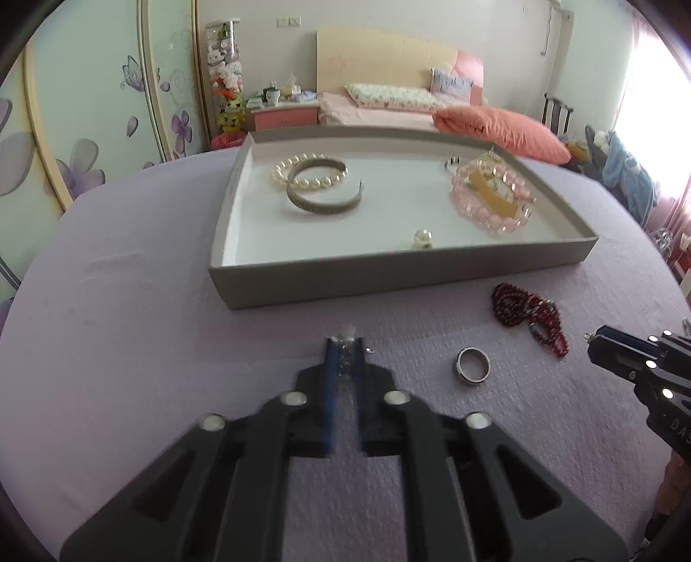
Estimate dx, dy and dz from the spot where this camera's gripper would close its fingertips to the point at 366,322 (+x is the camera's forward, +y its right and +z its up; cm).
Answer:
(1.4, 1.2, 1.2)

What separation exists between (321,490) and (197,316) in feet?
0.381

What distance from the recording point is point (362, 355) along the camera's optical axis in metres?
0.108

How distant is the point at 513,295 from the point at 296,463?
164 millimetres

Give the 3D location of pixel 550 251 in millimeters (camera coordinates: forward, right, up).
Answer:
(159, 161, 24)

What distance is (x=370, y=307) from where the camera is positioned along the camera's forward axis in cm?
15.1

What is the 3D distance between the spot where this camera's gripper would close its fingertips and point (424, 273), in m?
0.064

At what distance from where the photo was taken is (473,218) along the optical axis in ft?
0.703

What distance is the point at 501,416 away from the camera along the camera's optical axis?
0.360 feet

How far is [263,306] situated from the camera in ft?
0.482

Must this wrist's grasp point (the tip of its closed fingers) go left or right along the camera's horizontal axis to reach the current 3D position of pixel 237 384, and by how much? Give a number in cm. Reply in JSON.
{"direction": "left", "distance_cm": 5.3}

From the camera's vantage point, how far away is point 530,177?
0.251 metres

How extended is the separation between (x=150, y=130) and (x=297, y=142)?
3.941 ft

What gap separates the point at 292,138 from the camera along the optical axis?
26.2 cm

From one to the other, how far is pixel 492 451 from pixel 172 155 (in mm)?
1581

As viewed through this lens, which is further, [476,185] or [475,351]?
[476,185]

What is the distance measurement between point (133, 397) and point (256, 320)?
90 millimetres

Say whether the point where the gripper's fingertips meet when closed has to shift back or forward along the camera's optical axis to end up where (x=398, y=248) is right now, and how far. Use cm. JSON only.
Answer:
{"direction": "forward", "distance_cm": 5.2}

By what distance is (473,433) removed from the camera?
2.38 inches

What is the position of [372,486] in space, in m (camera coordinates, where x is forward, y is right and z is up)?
(0.090, 0.012, -0.089)

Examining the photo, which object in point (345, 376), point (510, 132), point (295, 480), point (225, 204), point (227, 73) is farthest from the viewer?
point (227, 73)

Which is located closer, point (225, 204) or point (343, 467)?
point (343, 467)

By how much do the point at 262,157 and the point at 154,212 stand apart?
13.0 cm

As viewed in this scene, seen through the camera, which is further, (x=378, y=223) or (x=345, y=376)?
(x=378, y=223)

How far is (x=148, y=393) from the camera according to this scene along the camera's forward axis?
0.106 m

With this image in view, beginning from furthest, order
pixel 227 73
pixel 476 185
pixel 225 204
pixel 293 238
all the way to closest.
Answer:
pixel 227 73 → pixel 476 185 → pixel 293 238 → pixel 225 204

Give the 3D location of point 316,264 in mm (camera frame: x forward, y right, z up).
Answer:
(126, -13, 8)
